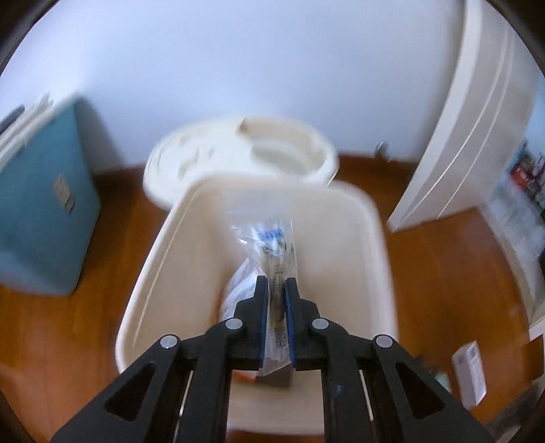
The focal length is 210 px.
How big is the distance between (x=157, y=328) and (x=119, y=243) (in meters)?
0.458

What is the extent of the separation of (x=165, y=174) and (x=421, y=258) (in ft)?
2.301

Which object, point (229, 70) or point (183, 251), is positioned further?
point (229, 70)

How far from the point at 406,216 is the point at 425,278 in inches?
7.60

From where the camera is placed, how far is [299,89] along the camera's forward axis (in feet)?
1.492

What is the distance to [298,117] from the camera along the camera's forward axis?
52.8 centimetres

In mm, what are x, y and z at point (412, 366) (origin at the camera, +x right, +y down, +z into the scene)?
(48, 47, 48)

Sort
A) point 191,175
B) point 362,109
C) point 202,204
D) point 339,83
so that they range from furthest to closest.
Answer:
1. point 362,109
2. point 339,83
3. point 191,175
4. point 202,204

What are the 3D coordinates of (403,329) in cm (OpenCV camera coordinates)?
(31.9, 24.1, 38.9)

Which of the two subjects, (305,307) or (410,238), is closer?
(305,307)

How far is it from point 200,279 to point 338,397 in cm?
21.7

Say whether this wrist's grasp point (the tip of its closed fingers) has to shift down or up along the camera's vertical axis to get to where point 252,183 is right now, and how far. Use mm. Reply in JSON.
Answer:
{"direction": "up", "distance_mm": 90}

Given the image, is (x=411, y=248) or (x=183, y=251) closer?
(x=183, y=251)

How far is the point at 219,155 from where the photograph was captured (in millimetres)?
390

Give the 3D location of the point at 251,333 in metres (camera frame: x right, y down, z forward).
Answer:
(-0.008, 0.042, 0.077)

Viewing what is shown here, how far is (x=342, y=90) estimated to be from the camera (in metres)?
0.462

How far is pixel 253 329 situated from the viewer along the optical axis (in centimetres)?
8.0

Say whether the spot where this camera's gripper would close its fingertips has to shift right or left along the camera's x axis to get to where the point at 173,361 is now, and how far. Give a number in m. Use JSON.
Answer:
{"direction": "left", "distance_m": 0.033}

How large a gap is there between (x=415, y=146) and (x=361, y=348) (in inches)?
34.35

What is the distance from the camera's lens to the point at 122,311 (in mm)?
366

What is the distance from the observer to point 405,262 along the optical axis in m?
0.502

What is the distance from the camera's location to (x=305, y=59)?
38.3 cm

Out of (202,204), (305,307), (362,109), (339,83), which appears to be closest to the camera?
(305,307)

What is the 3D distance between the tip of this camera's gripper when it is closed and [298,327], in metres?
0.053

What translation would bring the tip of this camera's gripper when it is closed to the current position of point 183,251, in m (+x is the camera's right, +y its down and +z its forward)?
(-0.089, -0.013, 0.069)

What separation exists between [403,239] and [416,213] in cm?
8.9

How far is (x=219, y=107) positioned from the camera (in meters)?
0.467
